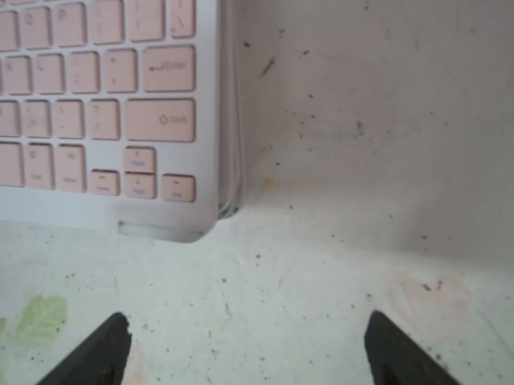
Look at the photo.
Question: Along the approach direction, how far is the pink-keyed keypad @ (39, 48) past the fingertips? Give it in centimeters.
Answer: 6.1 cm

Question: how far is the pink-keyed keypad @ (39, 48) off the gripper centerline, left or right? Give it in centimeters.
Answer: 9.0 cm to the left

